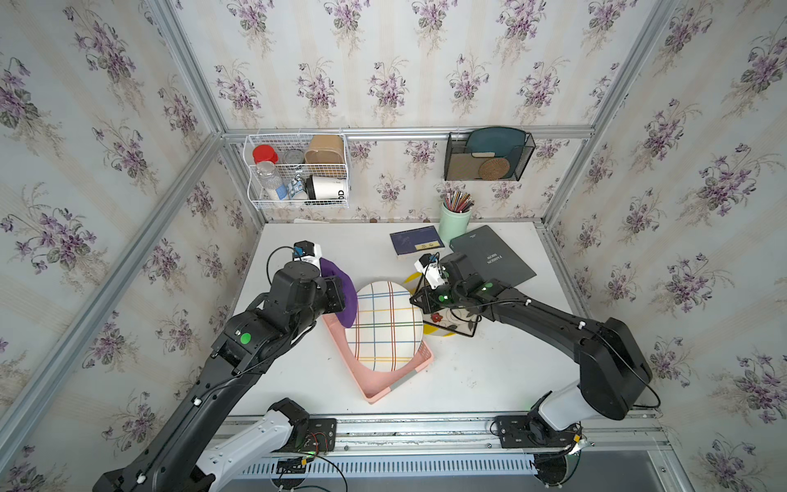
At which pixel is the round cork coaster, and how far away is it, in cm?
(492, 169), 99.6 cm
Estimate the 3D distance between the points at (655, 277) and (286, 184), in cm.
107.7
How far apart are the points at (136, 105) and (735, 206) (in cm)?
129.1
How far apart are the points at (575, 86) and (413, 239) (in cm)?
69.9
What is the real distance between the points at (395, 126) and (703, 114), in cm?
75.9
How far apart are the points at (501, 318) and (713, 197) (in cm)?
53.9
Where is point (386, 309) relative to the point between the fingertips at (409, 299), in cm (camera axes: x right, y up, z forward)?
-6.5, -3.4, 2.9
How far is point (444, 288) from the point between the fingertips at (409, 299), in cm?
13.5
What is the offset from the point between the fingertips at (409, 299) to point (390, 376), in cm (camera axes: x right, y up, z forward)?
-5.2, -20.8, -1.4
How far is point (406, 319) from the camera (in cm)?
84.1
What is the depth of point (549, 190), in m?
1.173
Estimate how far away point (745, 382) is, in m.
0.585
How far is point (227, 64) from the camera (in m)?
0.828
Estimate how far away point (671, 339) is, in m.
0.736
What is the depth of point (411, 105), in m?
0.930
